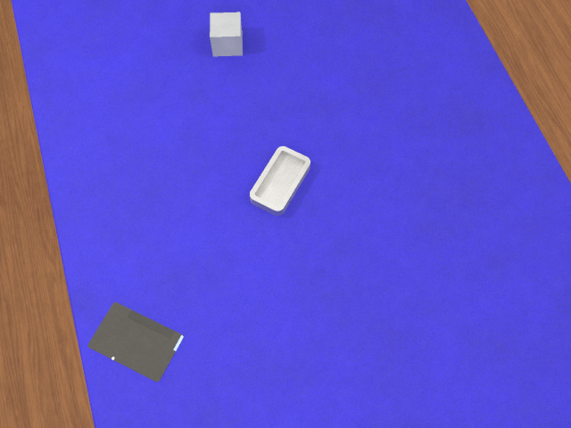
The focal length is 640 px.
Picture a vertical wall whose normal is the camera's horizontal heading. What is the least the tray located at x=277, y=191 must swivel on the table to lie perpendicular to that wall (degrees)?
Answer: 29°
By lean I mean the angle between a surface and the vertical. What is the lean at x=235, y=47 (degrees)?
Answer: 0°
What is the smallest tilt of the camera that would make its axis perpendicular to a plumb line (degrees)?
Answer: 66°
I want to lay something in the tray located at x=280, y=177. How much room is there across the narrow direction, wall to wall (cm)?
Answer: 3.2 cm
